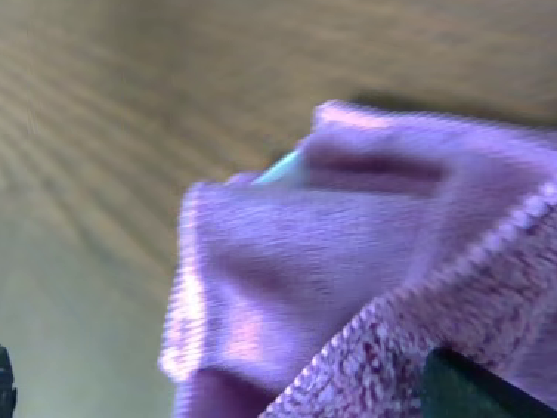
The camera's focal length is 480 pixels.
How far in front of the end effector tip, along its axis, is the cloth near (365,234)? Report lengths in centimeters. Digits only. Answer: 4.7
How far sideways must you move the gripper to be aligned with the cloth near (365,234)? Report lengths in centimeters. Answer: right 4.3
